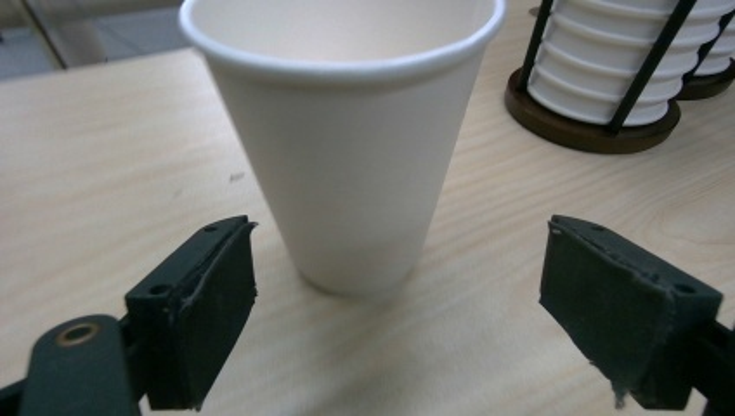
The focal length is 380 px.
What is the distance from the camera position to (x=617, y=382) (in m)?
0.072

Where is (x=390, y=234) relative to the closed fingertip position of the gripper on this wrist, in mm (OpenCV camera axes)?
(-2, 1, 16)

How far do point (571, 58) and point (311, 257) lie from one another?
17.9cm

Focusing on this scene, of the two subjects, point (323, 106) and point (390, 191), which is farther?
point (390, 191)

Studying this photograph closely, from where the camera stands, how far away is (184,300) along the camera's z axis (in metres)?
0.068

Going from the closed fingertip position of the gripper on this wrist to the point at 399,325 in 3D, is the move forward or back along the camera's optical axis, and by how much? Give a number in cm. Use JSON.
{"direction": "forward", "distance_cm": 3.6}

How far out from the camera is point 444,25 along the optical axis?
0.409 ft

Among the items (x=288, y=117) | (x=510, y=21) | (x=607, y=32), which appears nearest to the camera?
(x=288, y=117)

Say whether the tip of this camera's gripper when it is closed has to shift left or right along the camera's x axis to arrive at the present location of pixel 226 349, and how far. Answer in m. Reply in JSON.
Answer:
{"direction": "left", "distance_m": 0.041}

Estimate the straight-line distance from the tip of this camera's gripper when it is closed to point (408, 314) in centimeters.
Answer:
5.3

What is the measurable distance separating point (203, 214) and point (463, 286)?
0.132m

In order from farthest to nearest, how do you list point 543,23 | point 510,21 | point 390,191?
1. point 510,21
2. point 543,23
3. point 390,191

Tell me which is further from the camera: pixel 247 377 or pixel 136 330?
pixel 247 377

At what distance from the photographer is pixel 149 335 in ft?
0.211

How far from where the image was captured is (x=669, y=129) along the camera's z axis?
0.226m

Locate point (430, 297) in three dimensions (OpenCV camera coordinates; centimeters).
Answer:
(2.7, 3.7, 15.9)

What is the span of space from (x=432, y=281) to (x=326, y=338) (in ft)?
0.168

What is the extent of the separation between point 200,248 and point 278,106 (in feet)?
0.117

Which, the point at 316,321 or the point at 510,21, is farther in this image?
the point at 510,21

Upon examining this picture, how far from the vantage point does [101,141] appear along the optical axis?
0.232 meters

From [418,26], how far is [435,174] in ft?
0.181

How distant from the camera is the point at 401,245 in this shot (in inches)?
5.52

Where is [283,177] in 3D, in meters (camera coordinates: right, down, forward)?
(-0.024, -0.009, 0.109)

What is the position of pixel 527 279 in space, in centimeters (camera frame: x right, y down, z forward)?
(7.0, 3.1, 16.5)

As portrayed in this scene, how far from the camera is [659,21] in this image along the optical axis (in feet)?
0.574

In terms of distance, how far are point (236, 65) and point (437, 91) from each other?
0.144 ft

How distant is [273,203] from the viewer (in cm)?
12.8
